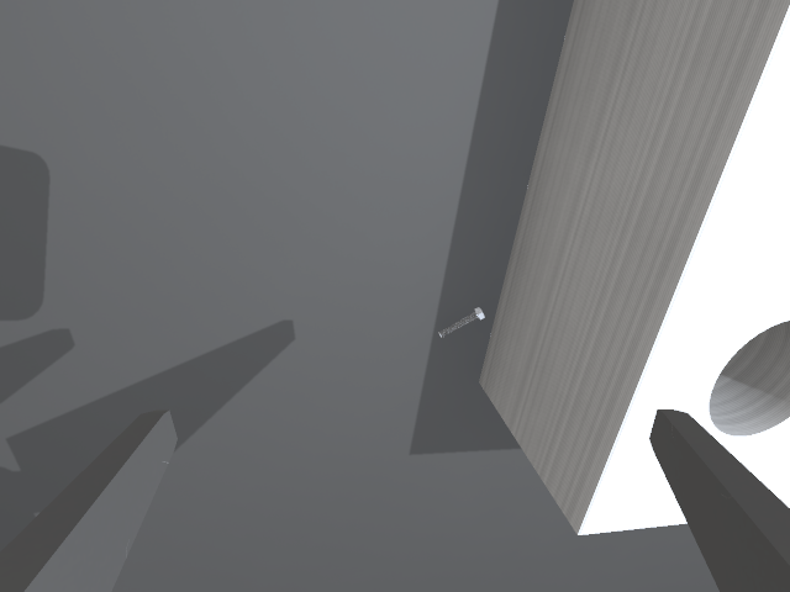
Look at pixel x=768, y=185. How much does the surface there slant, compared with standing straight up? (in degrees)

90

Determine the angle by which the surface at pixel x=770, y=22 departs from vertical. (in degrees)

0

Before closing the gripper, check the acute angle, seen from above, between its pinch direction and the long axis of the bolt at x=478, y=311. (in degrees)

25

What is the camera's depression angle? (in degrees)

61

